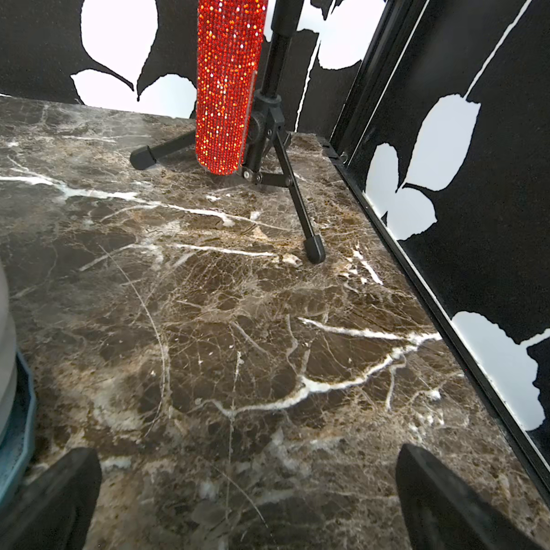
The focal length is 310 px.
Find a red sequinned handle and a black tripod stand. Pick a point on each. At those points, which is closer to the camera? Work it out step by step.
Red sequinned handle: pixel (231, 19), depth ≈ 16.4 cm
Black tripod stand: pixel (267, 134), depth ≈ 25.9 cm
Depths: 16.4 < 25.9
Closer to the camera: red sequinned handle
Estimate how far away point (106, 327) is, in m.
0.187
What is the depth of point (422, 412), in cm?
19.9
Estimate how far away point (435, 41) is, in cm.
33.4
